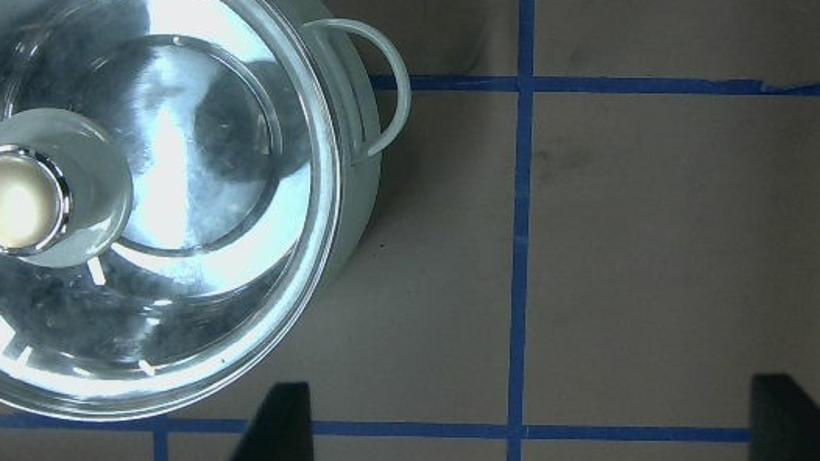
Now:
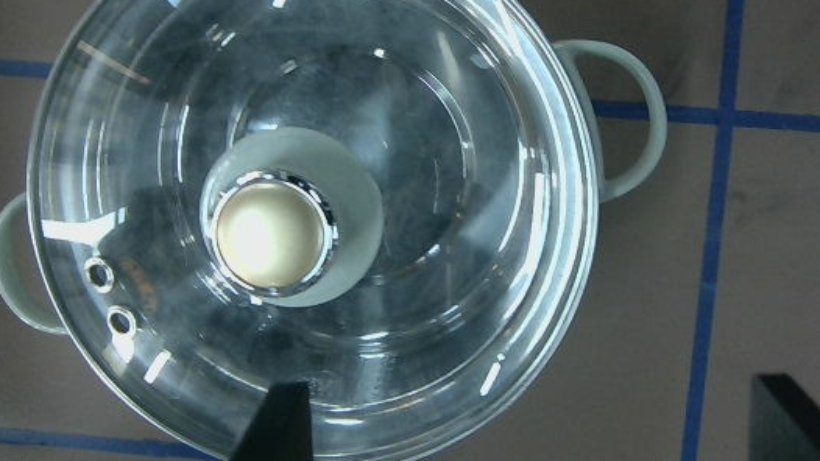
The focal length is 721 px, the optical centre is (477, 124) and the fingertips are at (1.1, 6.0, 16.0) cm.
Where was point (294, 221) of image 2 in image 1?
[34, 191]
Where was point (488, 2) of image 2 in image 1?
out of view
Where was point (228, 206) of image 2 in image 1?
out of view
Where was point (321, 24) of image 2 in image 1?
[125, 21]
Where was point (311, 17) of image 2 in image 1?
[112, 16]
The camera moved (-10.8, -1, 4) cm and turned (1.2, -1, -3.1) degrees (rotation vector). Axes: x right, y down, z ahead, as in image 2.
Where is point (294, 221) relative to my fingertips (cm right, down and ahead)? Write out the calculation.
Match in image 1: (34, 191)
Lens distortion: small
With the camera's turn undone = (34, 191) rotated by (-1.2, 1, 3.1) degrees = (47, 182)
Parallax in x = 47 - 294 = -247 px
Pixels from centre = 47 - 477 = -430 px
Depth = (focal length * move right - pixels from centre * move ahead) / parallax = (721 * (-10.8) - (-430) * 4) / (-247) = (-7786.8 - (-1720)) / (-247) = -6066.8 / (-247) = 24.6 cm
Right of the camera = (x - centre x) * depth / focal length = (294 - 477) * 24.6 / 721 = -6.2 cm
Down from the camera = (y - centre y) * depth / focal length = (221 - 124) * 24.6 / 721 = 3.3 cm
From the fingertips = (right, down, depth) - fingertips = (-6.2, 3.3, 24.6) - (1.1, 6.0, 16.0) = (-7.3, -2.7, 8.6) cm
Between the fingers? no
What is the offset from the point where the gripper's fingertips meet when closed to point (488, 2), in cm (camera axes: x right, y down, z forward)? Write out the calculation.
Match in image 1: out of view, so can't triangulate
Estimated depth ≈ 29.7 cm
Right of the camera = (x - centre x) * depth / focal length = (488 - 477) * 29.7 / 721 = 0.5 cm
Down from the camera = (y - centre y) * depth / focal length = (2 - 124) * 29.7 / 721 = -5.0 cm
From the fingertips = (right, down, depth) - fingertips = (0.5, -5.0, 29.7) - (1.1, 6.0, 16.0) = (-0.6, -11.0, 13.7) cm
Between the fingers? no
